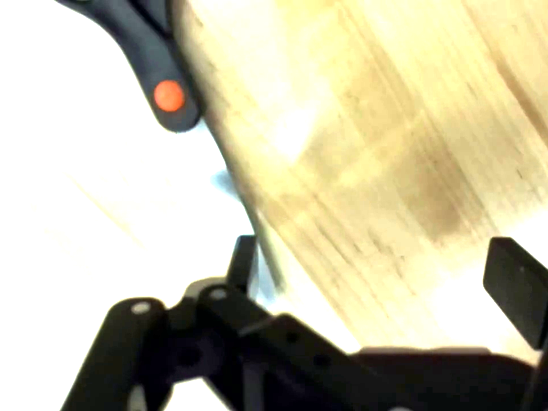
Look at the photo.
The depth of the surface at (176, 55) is 157 millimetres.
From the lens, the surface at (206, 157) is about 170 millimetres away.
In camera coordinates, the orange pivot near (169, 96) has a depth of 158 millimetres.
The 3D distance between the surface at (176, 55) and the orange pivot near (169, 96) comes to 15 millimetres.
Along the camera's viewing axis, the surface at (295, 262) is 187 millimetres out.
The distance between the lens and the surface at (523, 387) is 81 millimetres.
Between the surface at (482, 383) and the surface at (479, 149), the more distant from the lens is the surface at (479, 149).
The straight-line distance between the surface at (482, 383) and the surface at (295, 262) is 110 millimetres.
